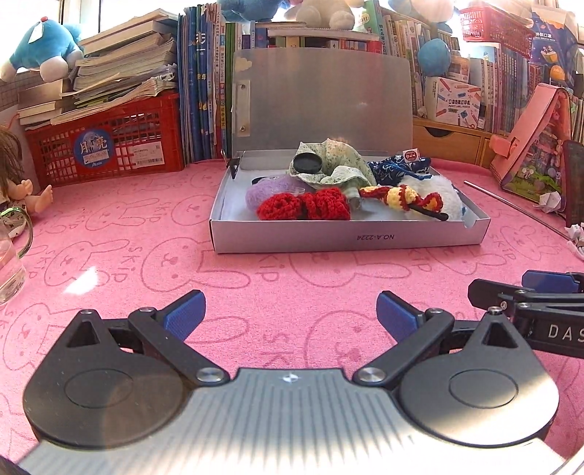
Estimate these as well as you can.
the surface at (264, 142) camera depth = 43.2 cm
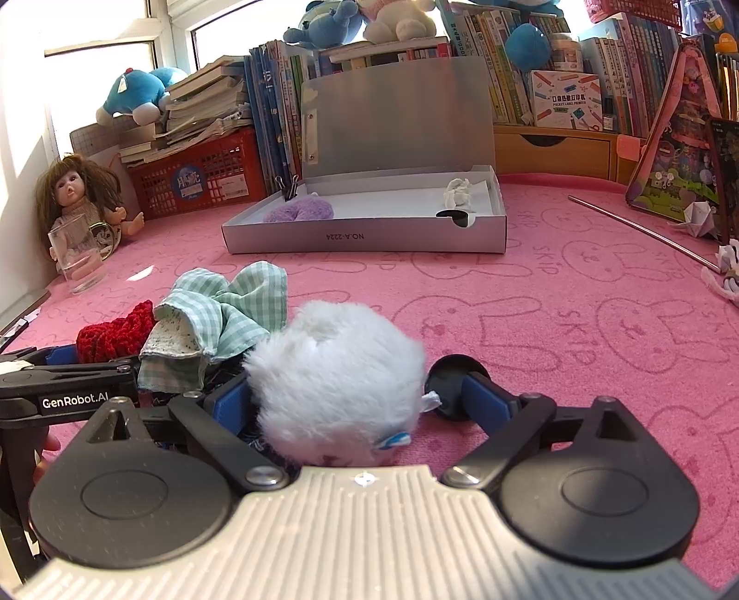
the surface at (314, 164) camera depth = 54.4 cm
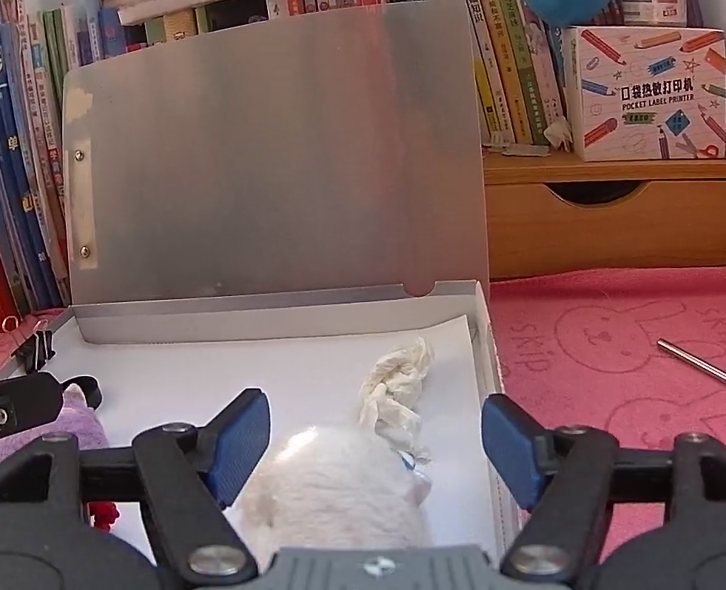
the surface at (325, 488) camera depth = 17.8 cm
